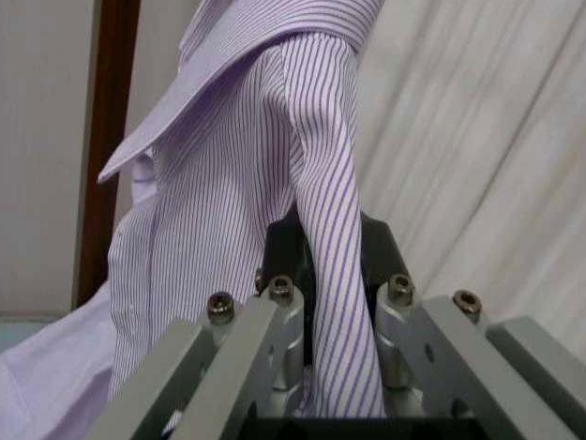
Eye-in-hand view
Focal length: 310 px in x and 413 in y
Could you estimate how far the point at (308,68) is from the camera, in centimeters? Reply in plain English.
11.5 centimeters or so.
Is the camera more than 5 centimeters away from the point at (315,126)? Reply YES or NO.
YES
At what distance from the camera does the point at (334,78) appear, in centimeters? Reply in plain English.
Close to 11.5 centimeters.
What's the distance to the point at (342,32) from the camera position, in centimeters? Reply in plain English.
The camera is 12.2 centimeters from the point at (342,32).
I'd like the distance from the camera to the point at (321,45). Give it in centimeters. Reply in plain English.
Its depth is about 11.8 centimeters.
